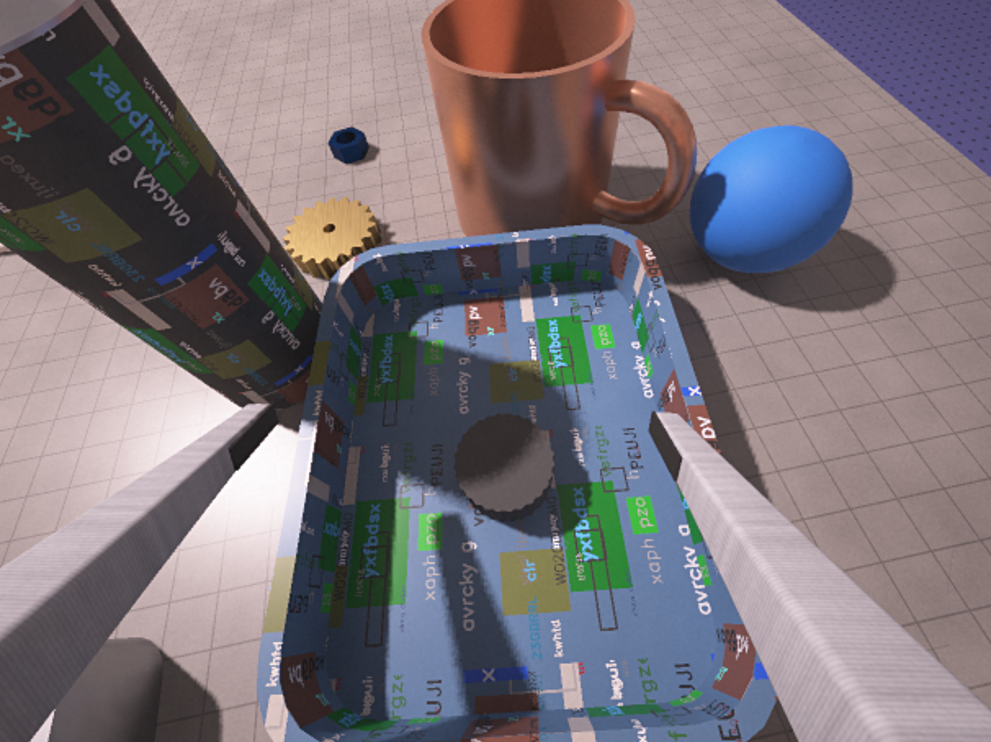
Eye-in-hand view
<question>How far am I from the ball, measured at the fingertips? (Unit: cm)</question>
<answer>13.5</answer>
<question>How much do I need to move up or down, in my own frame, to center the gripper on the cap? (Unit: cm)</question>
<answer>2.8 down</answer>
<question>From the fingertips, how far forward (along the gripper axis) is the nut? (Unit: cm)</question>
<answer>18.2</answer>
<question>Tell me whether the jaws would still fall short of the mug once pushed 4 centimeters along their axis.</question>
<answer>Yes.</answer>
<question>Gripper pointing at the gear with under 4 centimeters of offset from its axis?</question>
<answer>No.</answer>
